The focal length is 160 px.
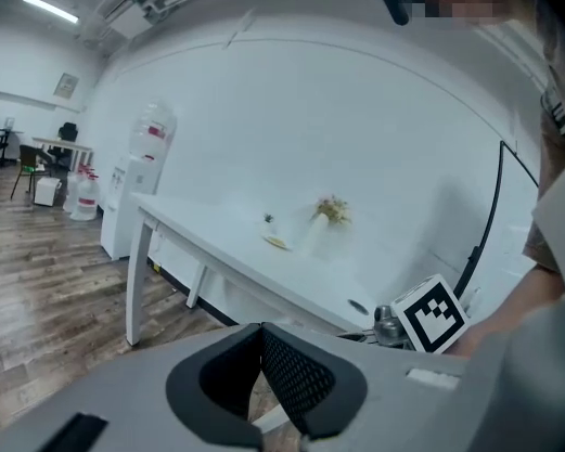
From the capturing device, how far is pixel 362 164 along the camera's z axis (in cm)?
85.3

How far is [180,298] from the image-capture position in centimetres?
105.5

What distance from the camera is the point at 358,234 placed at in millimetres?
868

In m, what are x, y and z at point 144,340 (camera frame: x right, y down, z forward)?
(-0.757, 0.641, 0.589)

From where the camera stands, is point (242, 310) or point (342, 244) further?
point (242, 310)

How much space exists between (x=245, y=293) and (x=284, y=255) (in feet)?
1.931

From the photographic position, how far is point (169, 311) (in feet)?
2.898

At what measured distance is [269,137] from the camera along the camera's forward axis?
95.3cm

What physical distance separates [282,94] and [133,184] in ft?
4.199

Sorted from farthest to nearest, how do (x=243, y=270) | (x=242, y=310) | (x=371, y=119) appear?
(x=242, y=310) → (x=371, y=119) → (x=243, y=270)

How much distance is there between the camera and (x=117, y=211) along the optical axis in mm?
913

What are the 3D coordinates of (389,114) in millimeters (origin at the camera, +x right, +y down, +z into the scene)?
(651, -668, 807)

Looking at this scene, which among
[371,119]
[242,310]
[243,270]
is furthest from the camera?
[242,310]

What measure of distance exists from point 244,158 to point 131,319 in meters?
1.086

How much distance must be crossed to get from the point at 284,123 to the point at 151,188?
3.889ft

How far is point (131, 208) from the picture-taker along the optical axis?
1.019 metres

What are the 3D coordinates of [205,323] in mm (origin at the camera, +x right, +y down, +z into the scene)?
(-537, 696, 959)

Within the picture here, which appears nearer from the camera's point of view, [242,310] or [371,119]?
[371,119]

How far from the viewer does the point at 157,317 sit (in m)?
0.788

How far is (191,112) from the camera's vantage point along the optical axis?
1.078 meters

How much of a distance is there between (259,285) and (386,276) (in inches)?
32.03

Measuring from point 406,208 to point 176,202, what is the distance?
3.775 ft

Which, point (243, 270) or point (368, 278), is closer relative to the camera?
point (243, 270)
